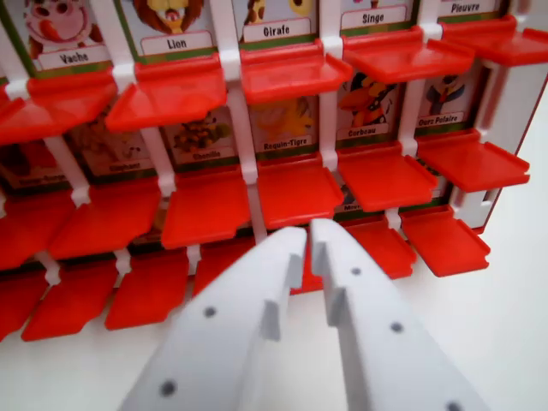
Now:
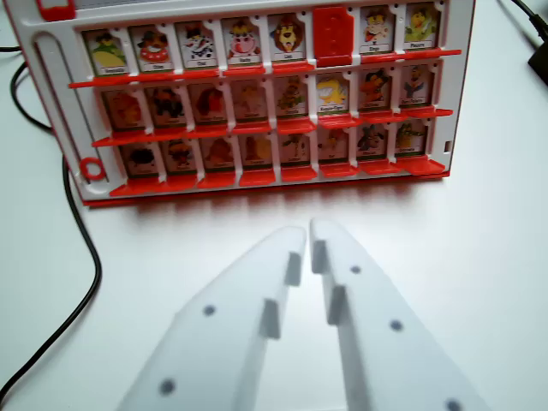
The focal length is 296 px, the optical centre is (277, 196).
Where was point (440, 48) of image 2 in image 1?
[514, 18]
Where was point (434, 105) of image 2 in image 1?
[481, 132]
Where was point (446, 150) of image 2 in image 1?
[486, 199]
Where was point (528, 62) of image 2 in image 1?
out of view
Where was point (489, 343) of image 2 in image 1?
out of view
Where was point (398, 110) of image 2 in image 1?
[414, 147]
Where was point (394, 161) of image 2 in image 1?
[397, 225]
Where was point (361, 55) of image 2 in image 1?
[344, 37]
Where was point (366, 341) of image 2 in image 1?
on the gripper
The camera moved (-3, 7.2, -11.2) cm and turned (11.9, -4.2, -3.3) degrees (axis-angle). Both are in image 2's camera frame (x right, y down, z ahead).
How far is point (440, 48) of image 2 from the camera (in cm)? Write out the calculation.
Match in image 1: (514, 18)
Lens distortion: small
With the camera's turn undone = (514, 18) rotated by (-11.9, 4.2, 3.3) degrees = (535, 99)
Parallax in x = 535 − 440 = 95 px
Pixels from centre = 535 − 277 = 258 px
Depth = (focal length × move right − pixels from centre × move ahead) ÷ parallax = (296 × (-3) − 258 × (-11.2)) ÷ 95 = (-888 − (-2889.6)) ÷ 95 = 2001.6 ÷ 95 = 21.1 cm
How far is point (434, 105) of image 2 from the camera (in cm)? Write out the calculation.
Match in image 1: (481, 132)
Lens distortion: small
With the camera's turn undone = (481, 132) rotated by (-11.9, 4.2, 3.3) degrees = (512, 205)
Parallax in y = 205 − 105 = 100 px
Pixels from centre = 205 − 196 = 9 px
Depth = (focal length × move down − pixels from centre × move ahead) ÷ parallax = (296 × 7.2 − 9 × (-11.2)) ÷ 100 = (2131.2 − (-100.8)) ÷ 100 = 2232 ÷ 100 = 22.3 cm
